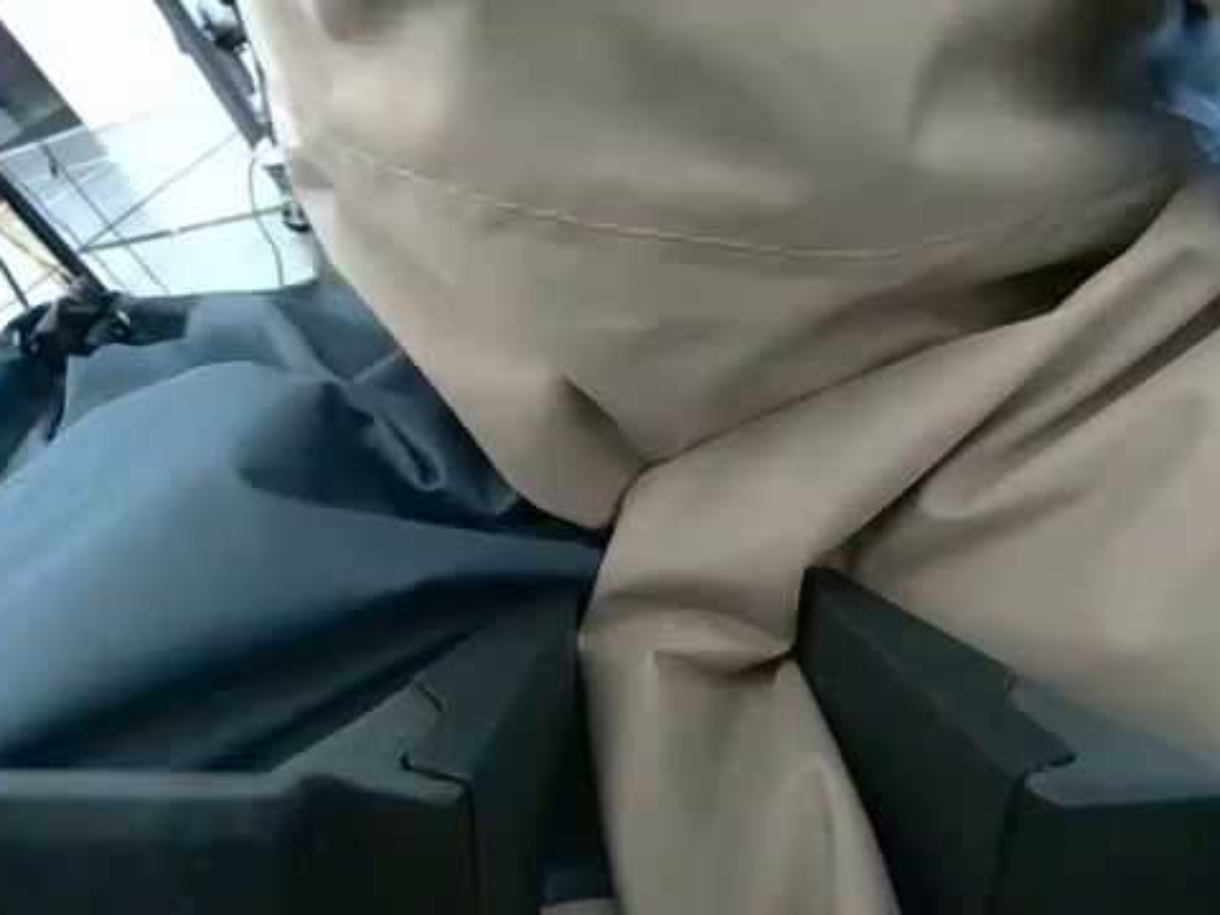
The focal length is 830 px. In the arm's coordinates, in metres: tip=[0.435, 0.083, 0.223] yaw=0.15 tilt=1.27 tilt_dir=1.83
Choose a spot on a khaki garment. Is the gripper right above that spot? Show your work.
Khaki garment: pixel (817, 301)
Going straight down, the gripper lands at: (700, 609)
Error right in the image ~ 0.025 m
Error up in the image ~ 0.013 m
Image right, in the arm's axes = (cos(yaw), sin(yaw)) = (cos(0.15), sin(0.15)) = (0.989, 0.149)
Image up, in the arm's axes = (-sin(yaw), cos(yaw)) = (-0.149, 0.989)
Move = error right * image right + error up * image up = 0.025 * (0.989, 0.149) + 0.013 * (-0.149, 0.989) = (0.023, 0.017) m
New position = tip + move = (0.435, 0.083) + (0.023, 0.017) = (0.458, 0.100) m
Distance to move = sqrt(0.023**2 + 0.017**2) = 0.029 m
Lined up (within 0.02 m)? 0.029 >= 0.02, so no
